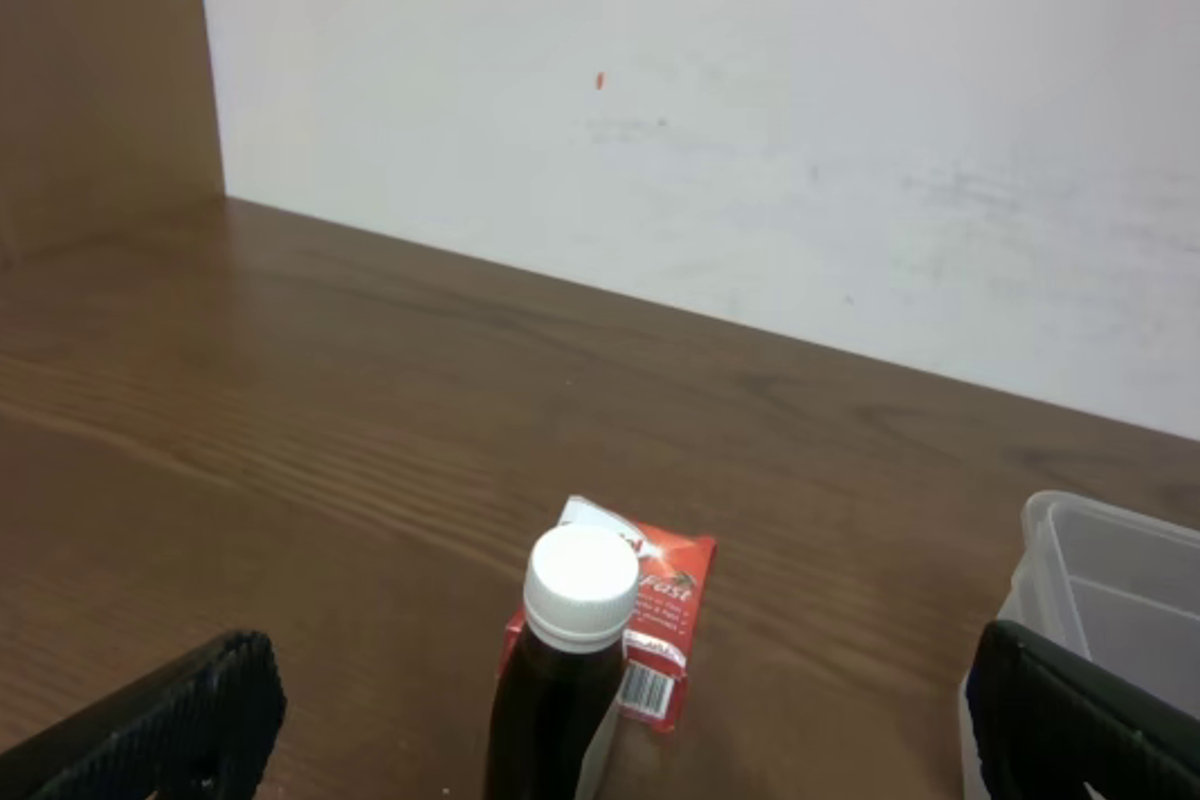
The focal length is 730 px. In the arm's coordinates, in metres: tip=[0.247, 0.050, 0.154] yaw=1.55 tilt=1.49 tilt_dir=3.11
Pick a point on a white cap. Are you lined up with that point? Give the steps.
White cap: pixel (583, 580)
Spot straight below the gripper: below the image
Offset right in the image ≈ 0.002 m
Offset up in the image ≈ 0.074 m
Image right, in the arm's axes = (cos(yaw), sin(yaw)) = (cos(1.55), sin(1.55)) = (0.021, 1.000)
Image up, in the arm's axes = (-sin(yaw), cos(yaw)) = (-1.000, 0.021)
Move = offset right * image right + offset up * image up = 0.002 * (0.021, 1.000) + 0.074 * (-1.000, 0.021) = (-0.074, 0.004) m
Target = tip + move = (0.247, 0.050) + (-0.074, 0.004) = (0.173, 0.054) m
Distance to move = sqrt((-0.074)^2 + 0.004^2) = 0.074 m
Lined up (within 0.02 m)? 0.074 >= 0.02, so no
